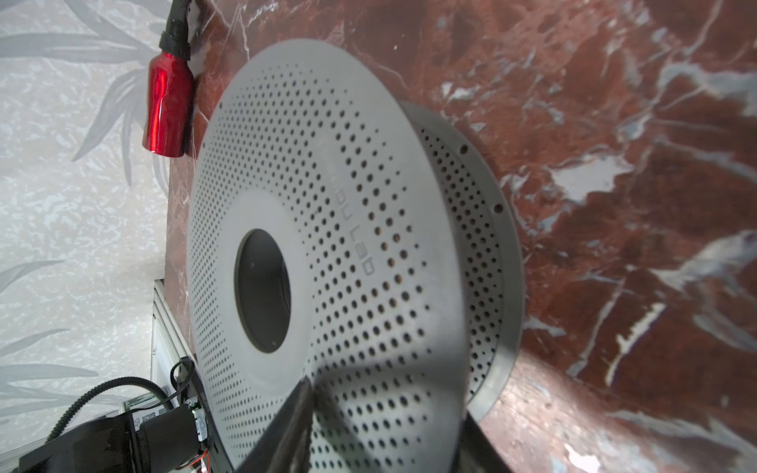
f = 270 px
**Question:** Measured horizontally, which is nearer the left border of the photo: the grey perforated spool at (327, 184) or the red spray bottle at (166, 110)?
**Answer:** The red spray bottle

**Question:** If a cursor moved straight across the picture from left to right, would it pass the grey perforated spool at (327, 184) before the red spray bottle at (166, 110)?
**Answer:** No

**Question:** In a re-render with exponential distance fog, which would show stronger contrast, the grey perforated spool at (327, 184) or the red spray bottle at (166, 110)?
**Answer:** The grey perforated spool

